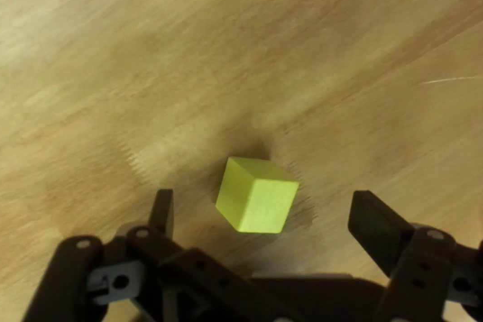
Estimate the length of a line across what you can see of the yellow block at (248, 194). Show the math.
Physical span ≈ 4.2 cm
Opposite edges: (220, 187), (291, 206)
Span in the image = √((291 - 220)² + (206 - 187)²) = 73 px
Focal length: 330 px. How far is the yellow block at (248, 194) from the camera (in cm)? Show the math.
Depth = focal length · physical span / span in the image = 330 · 4.2 / 73 = 19.0 cm
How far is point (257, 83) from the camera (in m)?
0.18
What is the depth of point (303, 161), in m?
0.21
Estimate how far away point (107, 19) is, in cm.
15.0
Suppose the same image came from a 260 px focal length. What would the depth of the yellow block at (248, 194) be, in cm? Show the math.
Depth = focal length · physical span / span in the image = 260 · 4.2 / 73 = 15.0 cm
